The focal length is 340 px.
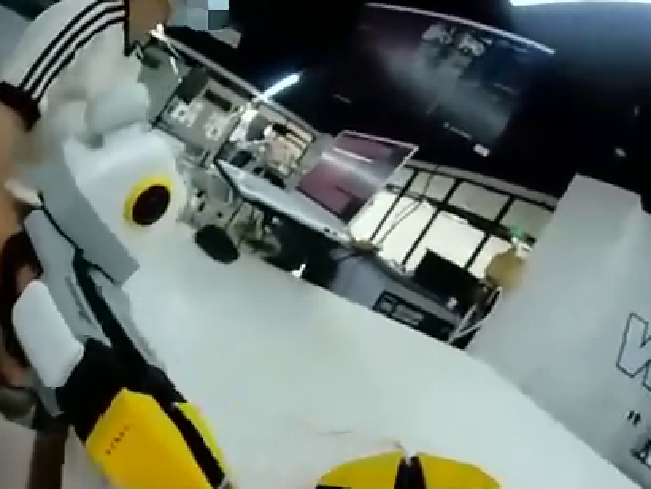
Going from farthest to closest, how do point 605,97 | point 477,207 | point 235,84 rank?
1. point 235,84
2. point 477,207
3. point 605,97

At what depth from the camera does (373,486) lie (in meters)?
0.075

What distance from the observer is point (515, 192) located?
12.455ft

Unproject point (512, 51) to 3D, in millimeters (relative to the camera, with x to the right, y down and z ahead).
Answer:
(388, -472, 599)

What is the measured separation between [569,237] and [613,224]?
0.442m

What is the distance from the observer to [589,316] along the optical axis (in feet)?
6.534

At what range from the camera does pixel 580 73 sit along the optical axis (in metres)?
1.764

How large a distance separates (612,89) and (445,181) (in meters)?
3.252

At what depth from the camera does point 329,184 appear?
32.60 inches

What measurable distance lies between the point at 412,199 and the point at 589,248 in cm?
322.3

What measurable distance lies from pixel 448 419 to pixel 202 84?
147.98 inches

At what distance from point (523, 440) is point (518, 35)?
2.942 ft

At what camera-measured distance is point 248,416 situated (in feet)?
0.732

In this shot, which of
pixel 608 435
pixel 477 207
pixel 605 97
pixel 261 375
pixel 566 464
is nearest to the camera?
pixel 261 375

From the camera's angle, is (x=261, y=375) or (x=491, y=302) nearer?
(x=261, y=375)

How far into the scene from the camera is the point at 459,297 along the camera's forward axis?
2689 mm

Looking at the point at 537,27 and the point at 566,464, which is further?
the point at 537,27

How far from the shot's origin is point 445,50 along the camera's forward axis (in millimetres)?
688

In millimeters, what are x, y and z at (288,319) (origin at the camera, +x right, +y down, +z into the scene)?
(-54, 104, 467)

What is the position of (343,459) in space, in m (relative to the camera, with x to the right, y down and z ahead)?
(0.007, 0.166, 0.225)

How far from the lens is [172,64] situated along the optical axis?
4.851 metres

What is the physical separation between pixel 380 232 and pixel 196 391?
5.319m

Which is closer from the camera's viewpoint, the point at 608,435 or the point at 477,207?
the point at 608,435
